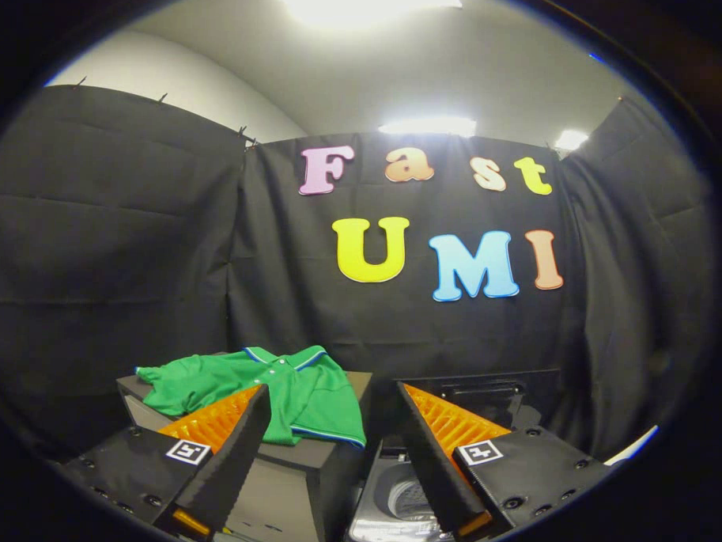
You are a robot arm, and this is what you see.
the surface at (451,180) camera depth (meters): 1.05
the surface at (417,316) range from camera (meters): 0.96
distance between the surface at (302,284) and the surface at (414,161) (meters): 0.83
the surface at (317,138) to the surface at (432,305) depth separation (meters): 0.17
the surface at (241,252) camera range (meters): 1.00
